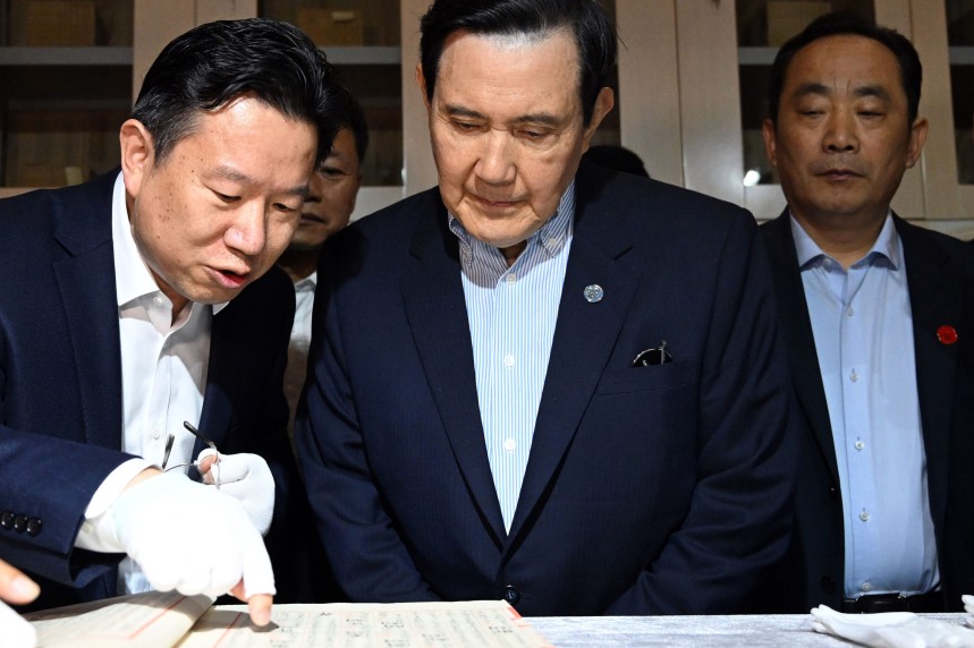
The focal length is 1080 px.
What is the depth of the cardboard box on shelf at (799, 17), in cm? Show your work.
Opposite edges: (765, 10), (831, 9)
Actual span ≈ 16.7 cm
Span in pixels = √((831 − 765)² + (10 − 9)²) = 66 px
Depth = focal length × actual span / span in pixels = 1080 × 16.7 / 66 = 273.3 cm
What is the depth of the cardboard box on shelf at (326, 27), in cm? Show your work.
Opposite edges: (298, 26), (363, 26)
Actual span ≈ 16.3 cm
Span in pixels = 363 − 298 = 65 px
Depth = focal length × actual span / span in pixels = 1080 × 16.3 / 65 = 270.8 cm
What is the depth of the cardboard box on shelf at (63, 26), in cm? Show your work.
Opposite edges: (22, 23), (96, 23)
Actual span ≈ 18.4 cm
Span in pixels = 96 − 22 = 74 px
Depth = focal length × actual span / span in pixels = 1080 × 18.4 / 74 = 268.5 cm
